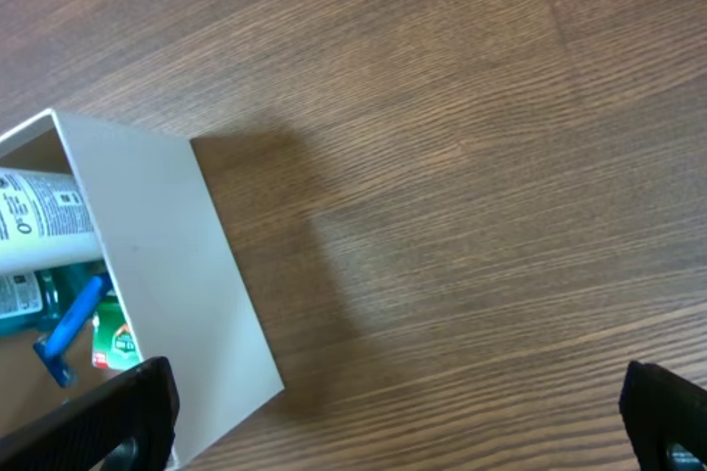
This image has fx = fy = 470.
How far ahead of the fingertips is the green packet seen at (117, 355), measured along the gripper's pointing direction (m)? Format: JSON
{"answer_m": 0.164}

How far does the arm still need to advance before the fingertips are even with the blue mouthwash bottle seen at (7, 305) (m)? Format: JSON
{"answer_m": 0.158}

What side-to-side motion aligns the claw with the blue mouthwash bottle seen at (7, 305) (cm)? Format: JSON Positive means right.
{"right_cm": -24.7}

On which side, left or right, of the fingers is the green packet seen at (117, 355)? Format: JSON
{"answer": "left"}

